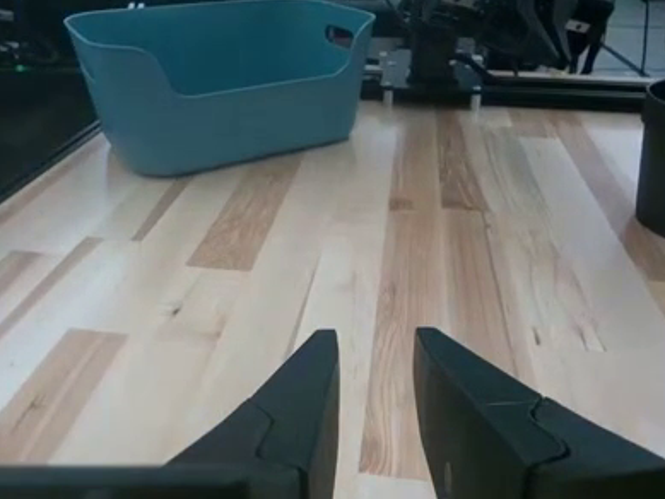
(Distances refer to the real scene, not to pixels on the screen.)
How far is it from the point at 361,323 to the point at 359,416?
71 mm

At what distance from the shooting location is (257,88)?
511 millimetres

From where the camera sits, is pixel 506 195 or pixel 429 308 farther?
pixel 506 195

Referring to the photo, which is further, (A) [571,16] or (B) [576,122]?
(B) [576,122]

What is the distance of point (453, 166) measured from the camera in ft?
1.76

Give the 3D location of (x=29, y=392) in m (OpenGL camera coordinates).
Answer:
(-0.156, -0.074, -0.282)

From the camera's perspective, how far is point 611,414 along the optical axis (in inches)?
10.94

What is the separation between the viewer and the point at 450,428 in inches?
3.43

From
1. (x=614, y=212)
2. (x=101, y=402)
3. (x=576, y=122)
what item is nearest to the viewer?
(x=101, y=402)

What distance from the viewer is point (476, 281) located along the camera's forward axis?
1.229 ft

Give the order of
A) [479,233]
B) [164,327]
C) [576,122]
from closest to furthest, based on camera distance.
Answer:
1. [164,327]
2. [479,233]
3. [576,122]

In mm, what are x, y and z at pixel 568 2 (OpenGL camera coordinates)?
(217, 227, -511)

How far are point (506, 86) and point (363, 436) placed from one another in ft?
1.92

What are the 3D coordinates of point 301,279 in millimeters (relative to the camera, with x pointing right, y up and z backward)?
(-21, -20, -373)

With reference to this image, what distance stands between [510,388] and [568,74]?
2.710ft

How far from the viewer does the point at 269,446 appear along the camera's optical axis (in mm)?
62

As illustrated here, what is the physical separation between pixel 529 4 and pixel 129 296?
1.363ft

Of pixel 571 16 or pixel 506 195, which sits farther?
pixel 571 16

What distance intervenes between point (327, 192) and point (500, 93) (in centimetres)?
33.5

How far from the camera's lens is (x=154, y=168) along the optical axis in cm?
50.8

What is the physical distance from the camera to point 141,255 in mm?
395

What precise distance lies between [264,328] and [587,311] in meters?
0.20

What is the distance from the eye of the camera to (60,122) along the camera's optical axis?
63.2 centimetres
